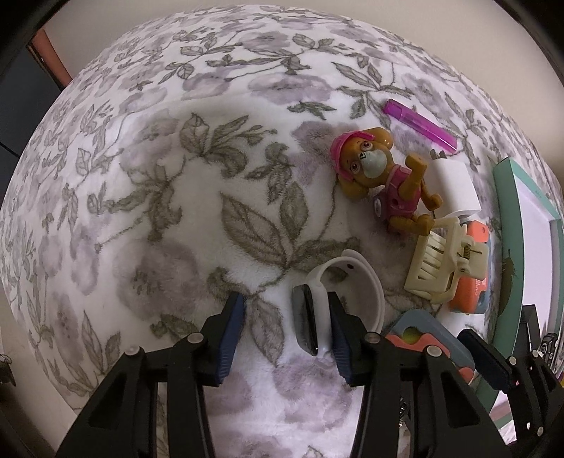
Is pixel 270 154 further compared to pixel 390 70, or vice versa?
pixel 390 70

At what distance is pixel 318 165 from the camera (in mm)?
140

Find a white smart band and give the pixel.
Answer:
(317, 310)

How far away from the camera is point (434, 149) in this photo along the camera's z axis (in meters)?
0.145

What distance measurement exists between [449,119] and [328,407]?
29.3 cm

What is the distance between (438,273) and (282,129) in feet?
0.476

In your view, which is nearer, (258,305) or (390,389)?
(390,389)

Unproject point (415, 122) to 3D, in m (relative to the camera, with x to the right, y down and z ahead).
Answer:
(0.120, -0.107, 0.144)

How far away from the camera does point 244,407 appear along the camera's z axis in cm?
10.8

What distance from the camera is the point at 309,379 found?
0.113m

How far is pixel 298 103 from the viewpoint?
0.501 feet

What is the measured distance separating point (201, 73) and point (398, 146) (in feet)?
0.675

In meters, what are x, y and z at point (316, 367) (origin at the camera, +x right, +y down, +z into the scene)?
(0.021, 0.076, 0.115)

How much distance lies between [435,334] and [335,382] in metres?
0.067

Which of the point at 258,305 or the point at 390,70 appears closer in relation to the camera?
the point at 258,305

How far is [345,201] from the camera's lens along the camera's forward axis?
13.5 cm

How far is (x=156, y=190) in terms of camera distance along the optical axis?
136 mm

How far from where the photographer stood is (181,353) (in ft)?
0.219
